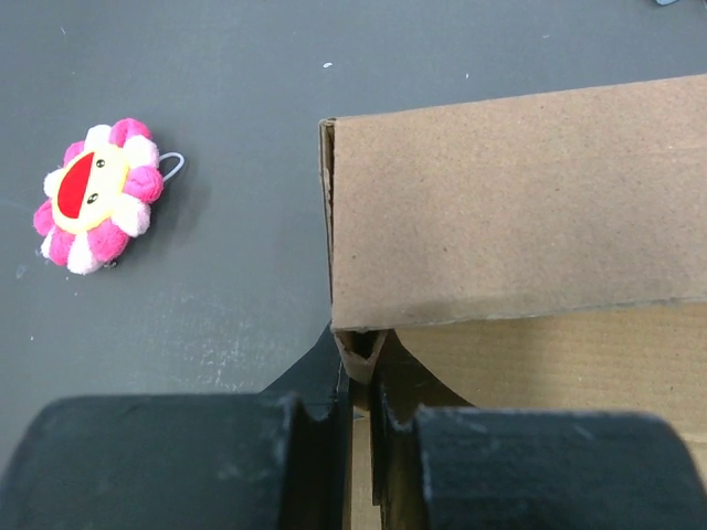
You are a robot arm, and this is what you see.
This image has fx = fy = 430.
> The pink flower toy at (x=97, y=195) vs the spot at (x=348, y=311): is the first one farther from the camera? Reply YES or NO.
YES
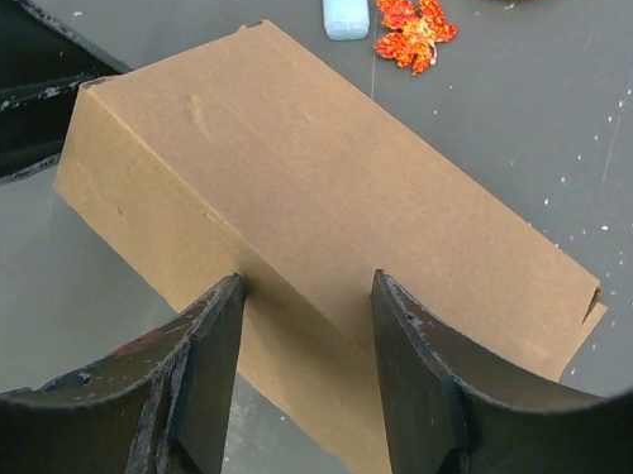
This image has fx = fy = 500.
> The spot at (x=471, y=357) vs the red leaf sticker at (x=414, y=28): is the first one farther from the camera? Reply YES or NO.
NO
